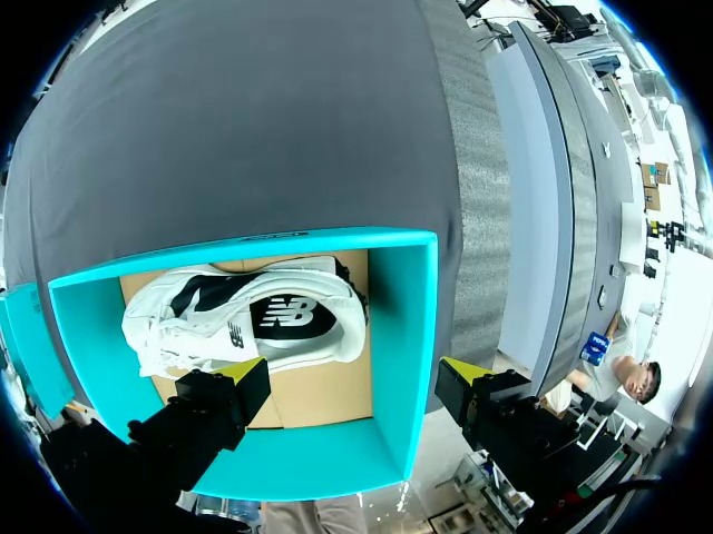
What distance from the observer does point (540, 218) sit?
50.7 cm

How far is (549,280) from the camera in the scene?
19.80 inches

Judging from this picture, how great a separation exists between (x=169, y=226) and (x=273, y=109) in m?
0.189

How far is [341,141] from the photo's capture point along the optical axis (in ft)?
0.811

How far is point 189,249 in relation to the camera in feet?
0.401

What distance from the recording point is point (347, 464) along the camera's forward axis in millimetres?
236

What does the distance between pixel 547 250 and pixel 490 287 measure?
36.8cm

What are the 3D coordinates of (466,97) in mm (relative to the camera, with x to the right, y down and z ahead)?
(180, -285, 271)

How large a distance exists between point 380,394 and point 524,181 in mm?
694

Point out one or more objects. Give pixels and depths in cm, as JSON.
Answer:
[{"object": "box", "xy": [407, 334], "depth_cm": 18.7}, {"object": "shoe", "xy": [245, 317], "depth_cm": 17.3}]

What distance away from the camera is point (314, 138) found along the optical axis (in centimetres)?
24.0

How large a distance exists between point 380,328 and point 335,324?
57 mm

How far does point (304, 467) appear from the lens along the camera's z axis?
229 mm

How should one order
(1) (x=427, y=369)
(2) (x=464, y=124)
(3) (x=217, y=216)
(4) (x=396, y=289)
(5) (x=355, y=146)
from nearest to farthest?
(1) (x=427, y=369), (4) (x=396, y=289), (3) (x=217, y=216), (5) (x=355, y=146), (2) (x=464, y=124)

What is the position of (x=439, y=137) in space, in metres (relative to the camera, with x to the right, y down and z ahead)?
(0.117, -0.188, 0.272)

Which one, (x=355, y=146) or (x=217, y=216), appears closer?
(x=217, y=216)

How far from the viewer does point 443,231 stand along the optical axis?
299mm

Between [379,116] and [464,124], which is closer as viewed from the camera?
[379,116]
